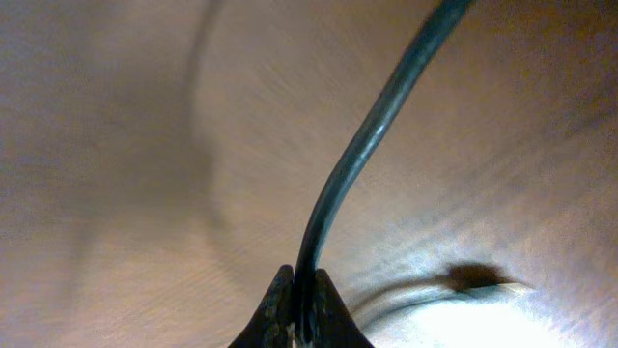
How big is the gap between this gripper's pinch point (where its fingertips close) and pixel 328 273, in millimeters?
69

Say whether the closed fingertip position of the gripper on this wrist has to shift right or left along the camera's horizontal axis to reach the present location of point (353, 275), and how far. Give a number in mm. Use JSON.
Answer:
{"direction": "right", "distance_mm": 25}

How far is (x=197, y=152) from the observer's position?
15.1cm

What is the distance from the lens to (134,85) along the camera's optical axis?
148 millimetres

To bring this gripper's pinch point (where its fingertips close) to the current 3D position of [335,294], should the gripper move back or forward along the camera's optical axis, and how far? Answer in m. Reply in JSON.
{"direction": "back", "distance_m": 0.019}

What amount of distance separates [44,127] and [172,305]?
104 millimetres

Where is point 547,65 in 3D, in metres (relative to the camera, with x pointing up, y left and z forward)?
(0.056, -0.126, 0.161)

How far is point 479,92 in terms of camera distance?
15.9 cm

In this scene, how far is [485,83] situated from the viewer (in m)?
0.159

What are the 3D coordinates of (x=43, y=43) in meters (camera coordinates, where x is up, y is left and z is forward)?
(0.060, 0.122, 0.145)

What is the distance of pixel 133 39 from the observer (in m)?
0.147

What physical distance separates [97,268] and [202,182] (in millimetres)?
65

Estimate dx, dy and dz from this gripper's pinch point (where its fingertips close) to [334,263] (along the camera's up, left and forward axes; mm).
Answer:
(-11, -15, 65)

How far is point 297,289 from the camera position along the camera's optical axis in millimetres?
81

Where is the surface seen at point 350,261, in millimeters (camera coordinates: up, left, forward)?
(-45, -22, 161)

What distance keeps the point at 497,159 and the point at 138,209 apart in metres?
0.181

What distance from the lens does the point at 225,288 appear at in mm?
155

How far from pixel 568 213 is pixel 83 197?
247mm

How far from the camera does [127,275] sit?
0.150 meters

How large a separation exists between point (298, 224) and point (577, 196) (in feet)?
0.490

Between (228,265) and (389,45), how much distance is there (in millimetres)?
135

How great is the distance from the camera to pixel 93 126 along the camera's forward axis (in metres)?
0.147
